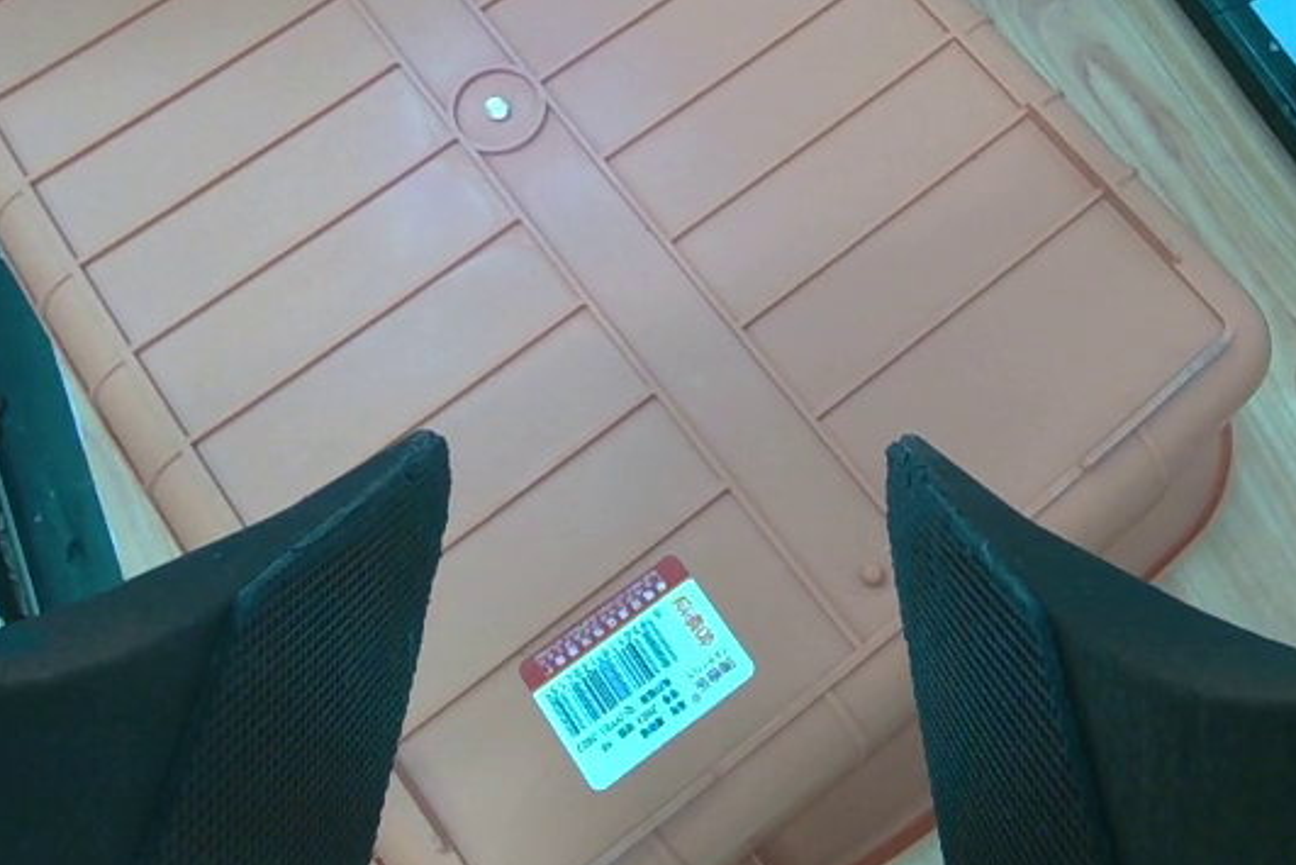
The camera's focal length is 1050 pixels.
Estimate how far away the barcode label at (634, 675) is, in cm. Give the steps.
Physical span ~ 3.8 cm
Edge pixels: (557, 733), (715, 615)
Span in the image = sqrt((715 - 557)**2 + (733 - 615)**2) = 197 px
Distance from the camera = focal length * physical span / span in the image = 1050 * 3.8 / 197 = 20.3 cm
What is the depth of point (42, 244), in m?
0.237
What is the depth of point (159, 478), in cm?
22.3
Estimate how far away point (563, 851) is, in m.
0.199
